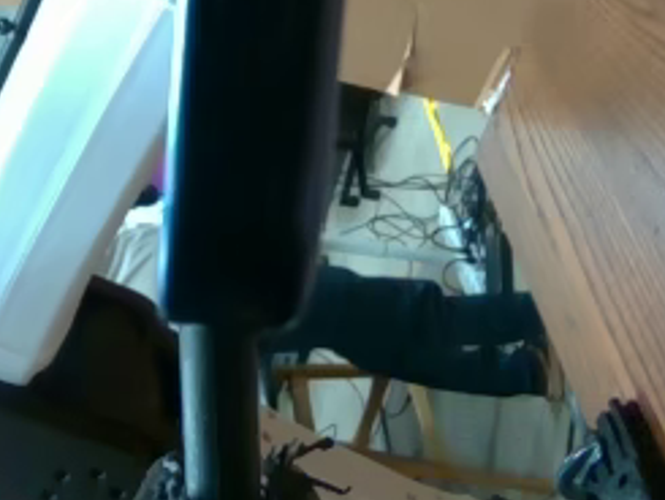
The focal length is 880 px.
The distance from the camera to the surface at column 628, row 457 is 23.4in.
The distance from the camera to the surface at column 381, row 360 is 92.0in.
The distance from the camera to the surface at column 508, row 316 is 90.1in.
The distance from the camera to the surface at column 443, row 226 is 133.4in.
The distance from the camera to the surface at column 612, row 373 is 25.8in.
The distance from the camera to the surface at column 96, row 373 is 13.6in.
